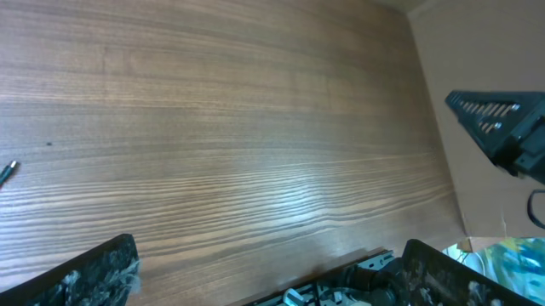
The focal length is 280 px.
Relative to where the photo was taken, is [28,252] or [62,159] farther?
[62,159]

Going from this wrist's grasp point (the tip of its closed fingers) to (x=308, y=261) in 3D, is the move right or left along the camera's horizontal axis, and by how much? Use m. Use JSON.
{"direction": "right", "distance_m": 0.072}

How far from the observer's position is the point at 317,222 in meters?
0.579

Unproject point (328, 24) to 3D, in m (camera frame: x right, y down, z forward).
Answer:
(0.148, -0.350, 0.740)

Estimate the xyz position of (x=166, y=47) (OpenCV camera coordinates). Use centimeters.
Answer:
(-19.3, -19.3, 49.6)

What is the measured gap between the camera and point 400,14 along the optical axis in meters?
0.948

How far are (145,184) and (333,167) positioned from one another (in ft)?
1.303

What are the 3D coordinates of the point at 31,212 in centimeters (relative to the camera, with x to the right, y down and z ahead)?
(-31.3, 7.6, 35.3)

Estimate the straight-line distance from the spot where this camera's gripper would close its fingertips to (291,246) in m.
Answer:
0.466

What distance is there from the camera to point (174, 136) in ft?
1.537

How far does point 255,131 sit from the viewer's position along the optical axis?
0.550 m

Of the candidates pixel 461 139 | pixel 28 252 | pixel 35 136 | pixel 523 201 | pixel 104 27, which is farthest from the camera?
pixel 461 139

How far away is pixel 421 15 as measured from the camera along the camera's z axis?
93.3 centimetres

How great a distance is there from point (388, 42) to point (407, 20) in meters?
0.179

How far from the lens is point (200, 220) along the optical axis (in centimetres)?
46.0

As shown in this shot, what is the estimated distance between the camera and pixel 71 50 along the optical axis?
417mm

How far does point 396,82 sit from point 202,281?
0.762m

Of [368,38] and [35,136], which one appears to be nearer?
[35,136]

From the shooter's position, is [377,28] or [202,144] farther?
[377,28]

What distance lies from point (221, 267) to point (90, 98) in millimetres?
338

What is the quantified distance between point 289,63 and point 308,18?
0.533 feet

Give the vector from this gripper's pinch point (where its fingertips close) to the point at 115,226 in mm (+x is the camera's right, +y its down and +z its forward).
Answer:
(-227, 72, 301)

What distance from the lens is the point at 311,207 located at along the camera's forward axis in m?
0.580

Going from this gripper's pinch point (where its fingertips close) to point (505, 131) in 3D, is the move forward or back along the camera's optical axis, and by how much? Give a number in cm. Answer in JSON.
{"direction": "forward", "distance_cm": 16.0}

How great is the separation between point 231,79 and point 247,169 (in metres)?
0.183

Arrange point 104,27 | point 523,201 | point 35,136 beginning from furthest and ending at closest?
point 523,201 > point 104,27 > point 35,136

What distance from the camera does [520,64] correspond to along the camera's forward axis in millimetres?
720
